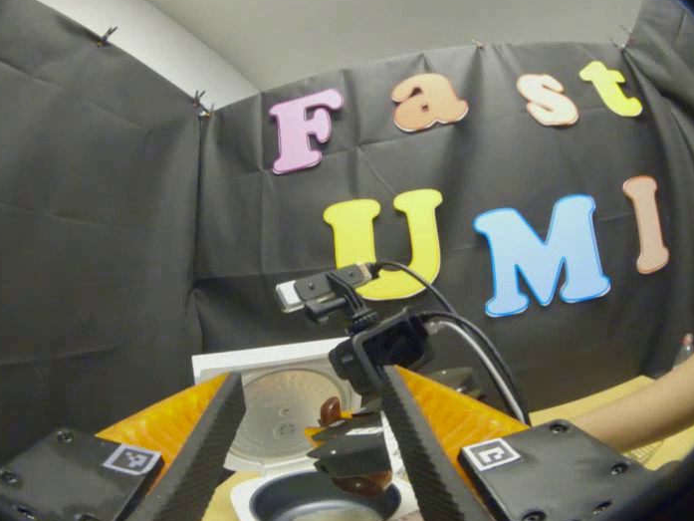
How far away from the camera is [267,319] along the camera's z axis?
0.926m

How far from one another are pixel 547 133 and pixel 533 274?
0.472 meters

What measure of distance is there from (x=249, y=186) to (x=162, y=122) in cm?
44.8

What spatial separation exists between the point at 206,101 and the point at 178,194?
627mm

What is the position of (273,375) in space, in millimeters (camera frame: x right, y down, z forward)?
(-89, 167, 372)

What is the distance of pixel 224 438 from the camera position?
0.108m

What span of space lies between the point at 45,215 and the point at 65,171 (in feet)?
0.496

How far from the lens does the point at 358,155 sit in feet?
3.092

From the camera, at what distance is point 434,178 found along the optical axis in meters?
0.858

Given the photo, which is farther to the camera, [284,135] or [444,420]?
[284,135]

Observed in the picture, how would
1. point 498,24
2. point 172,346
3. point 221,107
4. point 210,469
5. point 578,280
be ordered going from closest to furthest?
point 210,469 < point 578,280 < point 172,346 < point 221,107 < point 498,24

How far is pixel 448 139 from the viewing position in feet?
2.803

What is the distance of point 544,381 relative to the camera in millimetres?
713

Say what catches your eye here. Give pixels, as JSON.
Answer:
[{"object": "open cooker", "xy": [325, 511]}]

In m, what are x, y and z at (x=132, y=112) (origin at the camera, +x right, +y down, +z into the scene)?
(-0.699, -0.553, 0.767)

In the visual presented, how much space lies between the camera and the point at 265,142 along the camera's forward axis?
104.3 cm

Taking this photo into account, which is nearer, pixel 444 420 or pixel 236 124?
pixel 444 420

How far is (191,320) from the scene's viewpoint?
0.950m
